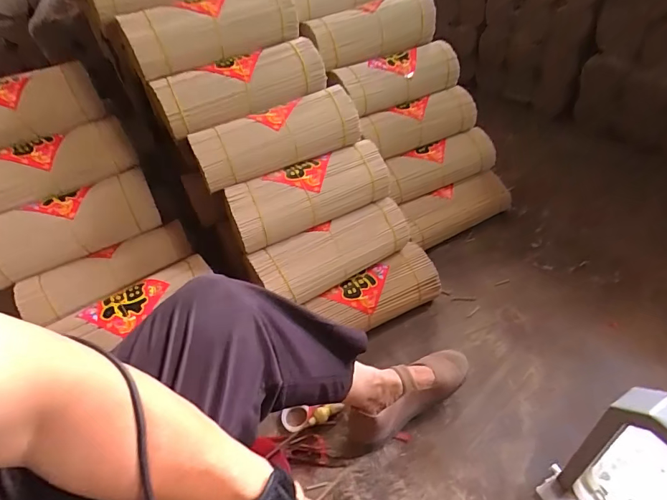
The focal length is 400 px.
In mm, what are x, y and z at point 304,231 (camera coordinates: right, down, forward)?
(-57, -36, 784)

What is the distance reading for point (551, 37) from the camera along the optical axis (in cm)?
145.4

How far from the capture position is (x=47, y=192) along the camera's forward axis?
0.768 metres

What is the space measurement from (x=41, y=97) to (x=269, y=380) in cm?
78.0

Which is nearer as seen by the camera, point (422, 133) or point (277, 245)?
point (277, 245)

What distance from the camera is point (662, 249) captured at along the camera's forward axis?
3.194ft

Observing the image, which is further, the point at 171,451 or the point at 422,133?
the point at 422,133

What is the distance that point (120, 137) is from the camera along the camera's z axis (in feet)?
2.787

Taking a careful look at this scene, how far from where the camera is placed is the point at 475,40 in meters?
1.696

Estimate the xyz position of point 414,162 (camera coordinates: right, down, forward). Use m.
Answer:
(0.204, -0.223, 1.008)

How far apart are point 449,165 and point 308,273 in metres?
0.526

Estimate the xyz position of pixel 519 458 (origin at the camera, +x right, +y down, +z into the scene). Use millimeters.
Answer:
(291, 327, 623)

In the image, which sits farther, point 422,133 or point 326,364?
point 422,133

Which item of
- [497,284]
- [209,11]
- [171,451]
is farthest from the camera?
[497,284]

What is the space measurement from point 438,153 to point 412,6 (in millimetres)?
367

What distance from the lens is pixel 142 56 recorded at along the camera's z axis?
73.4 centimetres

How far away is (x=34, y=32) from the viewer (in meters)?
1.727

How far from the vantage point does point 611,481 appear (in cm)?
43.6

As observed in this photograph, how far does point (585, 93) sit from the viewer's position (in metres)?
1.346

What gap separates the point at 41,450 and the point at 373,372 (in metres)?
0.469

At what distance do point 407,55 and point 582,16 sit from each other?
2.675ft

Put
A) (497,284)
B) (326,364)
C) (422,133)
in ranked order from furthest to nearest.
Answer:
1. (422,133)
2. (497,284)
3. (326,364)

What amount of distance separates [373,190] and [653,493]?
0.593m
